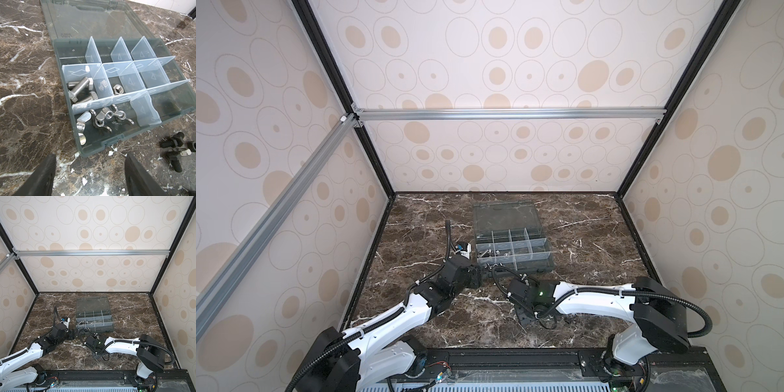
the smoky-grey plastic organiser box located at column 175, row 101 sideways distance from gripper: 9.2 in right
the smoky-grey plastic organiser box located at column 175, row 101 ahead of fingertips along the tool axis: 7.8 in
